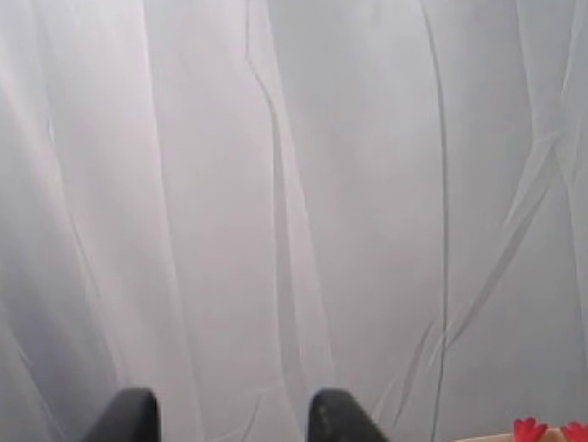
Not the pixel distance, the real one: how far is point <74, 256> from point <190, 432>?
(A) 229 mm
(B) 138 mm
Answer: A
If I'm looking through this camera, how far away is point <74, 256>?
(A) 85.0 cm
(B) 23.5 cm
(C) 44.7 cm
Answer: A
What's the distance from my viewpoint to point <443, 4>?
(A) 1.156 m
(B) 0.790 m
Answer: B
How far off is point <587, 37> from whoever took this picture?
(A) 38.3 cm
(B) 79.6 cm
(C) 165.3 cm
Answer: B
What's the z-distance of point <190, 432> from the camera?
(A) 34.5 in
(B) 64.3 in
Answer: A
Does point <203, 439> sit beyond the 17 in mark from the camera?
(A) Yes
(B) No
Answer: A
